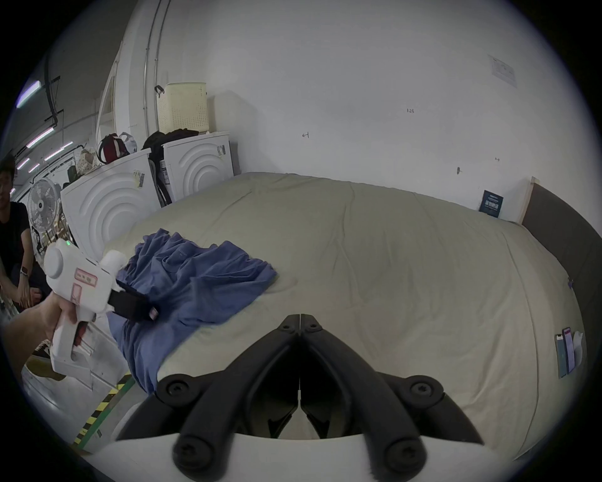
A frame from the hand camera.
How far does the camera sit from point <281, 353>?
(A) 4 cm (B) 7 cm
(B) 7 cm
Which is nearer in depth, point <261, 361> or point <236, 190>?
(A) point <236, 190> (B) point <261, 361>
(B) point <261, 361>
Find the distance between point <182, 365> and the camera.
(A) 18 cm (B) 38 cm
(A) 18 cm
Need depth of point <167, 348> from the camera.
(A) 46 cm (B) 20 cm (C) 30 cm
(B) 20 cm
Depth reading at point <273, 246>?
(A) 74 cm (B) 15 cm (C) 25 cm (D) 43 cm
(D) 43 cm
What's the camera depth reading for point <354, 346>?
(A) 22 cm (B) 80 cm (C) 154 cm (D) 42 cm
(A) 22 cm
